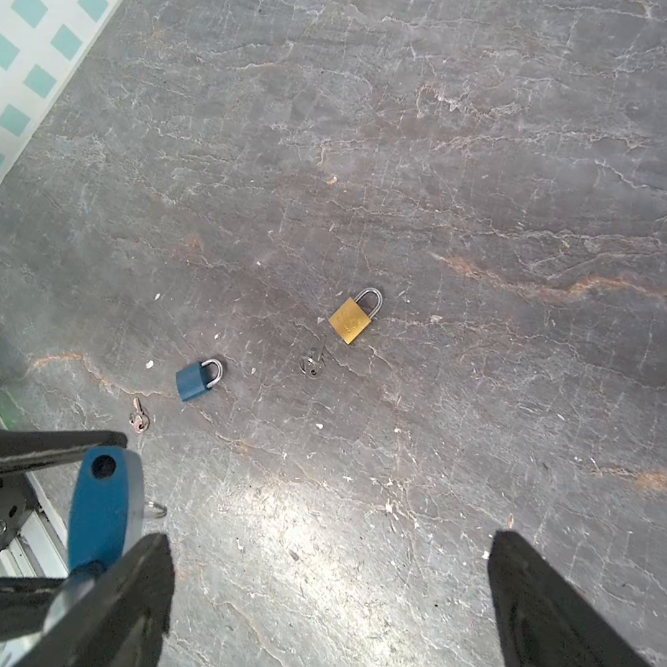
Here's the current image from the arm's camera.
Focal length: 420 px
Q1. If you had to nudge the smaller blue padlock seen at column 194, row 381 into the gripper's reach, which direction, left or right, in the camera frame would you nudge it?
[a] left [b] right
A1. [b] right

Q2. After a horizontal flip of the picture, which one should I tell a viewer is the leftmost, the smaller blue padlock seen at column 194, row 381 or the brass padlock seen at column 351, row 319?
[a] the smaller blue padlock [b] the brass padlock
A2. [b] the brass padlock

